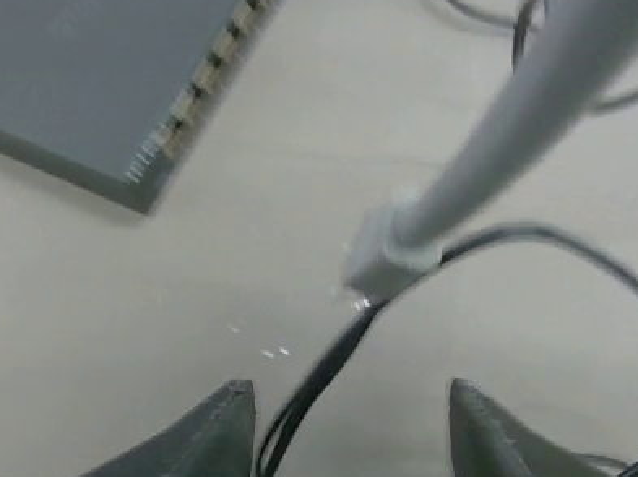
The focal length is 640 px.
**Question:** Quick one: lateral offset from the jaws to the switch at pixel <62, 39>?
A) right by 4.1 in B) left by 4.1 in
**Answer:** B

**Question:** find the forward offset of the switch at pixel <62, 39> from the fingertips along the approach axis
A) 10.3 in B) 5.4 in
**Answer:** B

